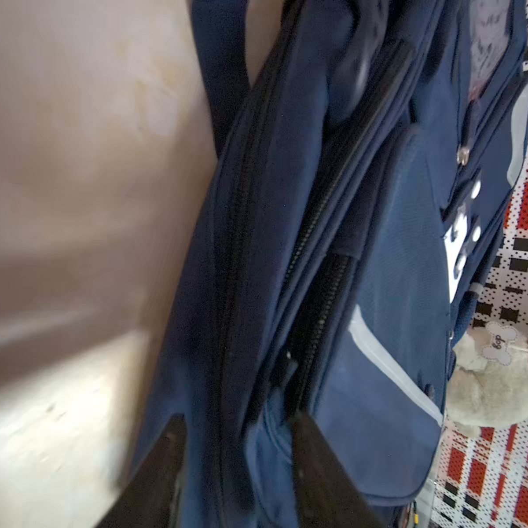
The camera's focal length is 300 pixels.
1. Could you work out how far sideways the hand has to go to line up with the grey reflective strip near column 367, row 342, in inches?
Relative to the jaws, the side-to-side position of the grey reflective strip near column 367, row 342 is 2.5 in to the right.
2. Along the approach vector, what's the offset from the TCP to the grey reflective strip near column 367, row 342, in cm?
In the gripper's forward direction, the gap from the tips to the grey reflective strip near column 367, row 342 measures 5.1 cm.
